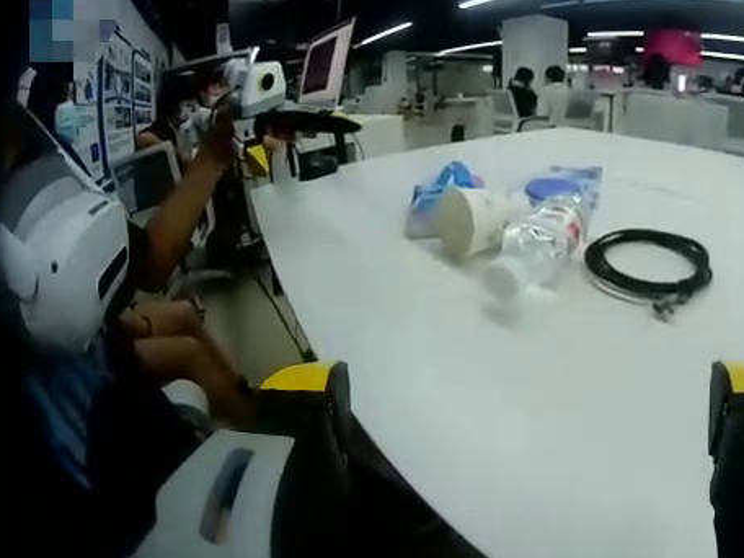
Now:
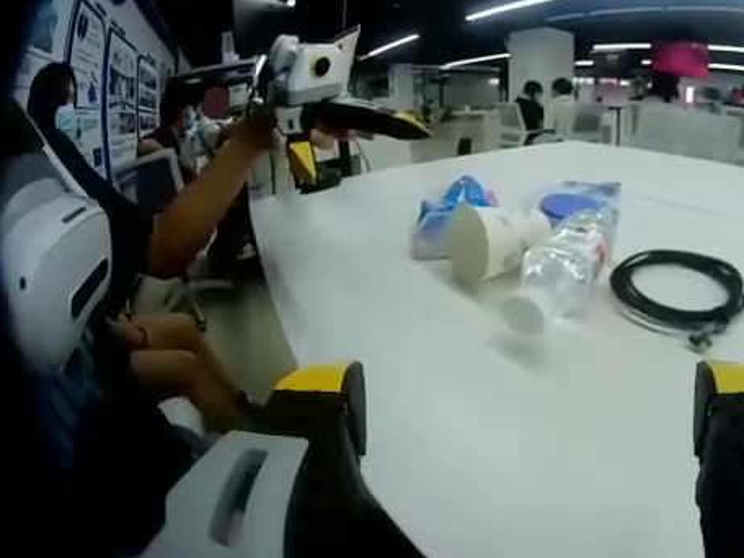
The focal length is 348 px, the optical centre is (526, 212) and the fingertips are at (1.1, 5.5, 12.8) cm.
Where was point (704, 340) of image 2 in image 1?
[666, 308]
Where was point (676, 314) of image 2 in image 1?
[644, 285]
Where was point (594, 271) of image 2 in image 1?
[569, 247]
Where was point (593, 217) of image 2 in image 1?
[570, 199]
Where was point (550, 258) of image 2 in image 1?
[528, 234]
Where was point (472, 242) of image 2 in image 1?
[459, 221]
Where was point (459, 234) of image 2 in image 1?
[447, 214]
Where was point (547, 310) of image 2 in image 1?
[524, 281]
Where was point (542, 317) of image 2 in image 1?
[519, 287]
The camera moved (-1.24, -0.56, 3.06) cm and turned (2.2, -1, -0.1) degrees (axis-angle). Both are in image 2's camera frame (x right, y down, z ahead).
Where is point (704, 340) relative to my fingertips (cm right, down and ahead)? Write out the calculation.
Match in image 1: (666, 308)
Lens distortion: too large to triangulate
Estimated depth ≈ 21.9 cm
Right of the camera ≈ 13.0 cm
Down from the camera ≈ 9.4 cm
Offset = (right, down, depth) - fingertips = (13.0, 9.4, 21.9) - (1.1, 5.5, 12.8) = (11.9, 3.9, 9.1) cm
Between the fingers? no
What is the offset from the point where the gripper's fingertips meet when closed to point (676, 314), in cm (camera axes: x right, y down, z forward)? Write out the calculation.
Match in image 1: (644, 285)
Lens distortion: too large to triangulate
Estimated depth ≈ 24.9 cm
Right of the camera ≈ 11.8 cm
Down from the camera ≈ 8.0 cm
Offset = (right, down, depth) - fingertips = (11.8, 8.0, 24.9) - (1.1, 5.5, 12.8) = (10.7, 2.5, 12.1) cm
Between the fingers? no
